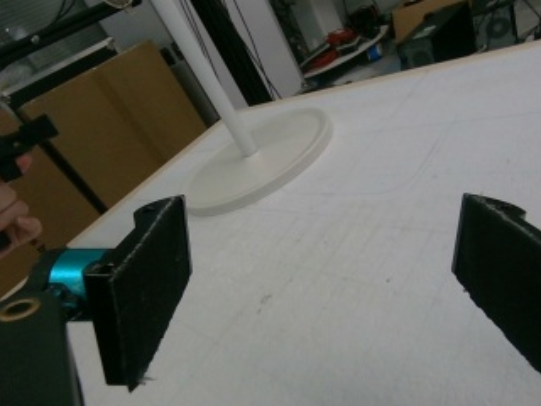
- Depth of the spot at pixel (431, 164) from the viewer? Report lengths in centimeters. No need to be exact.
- It's about 28 cm away.
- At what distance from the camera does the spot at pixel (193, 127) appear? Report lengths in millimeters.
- Roughly 2198 mm from the viewpoint.
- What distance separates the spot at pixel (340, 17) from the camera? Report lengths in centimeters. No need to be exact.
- Somewhere near 304 cm.
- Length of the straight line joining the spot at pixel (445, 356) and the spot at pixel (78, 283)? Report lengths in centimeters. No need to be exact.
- About 15 cm, straight-line.
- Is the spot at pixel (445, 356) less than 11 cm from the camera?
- no
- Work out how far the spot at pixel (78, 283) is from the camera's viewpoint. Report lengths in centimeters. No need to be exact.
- 7 cm.
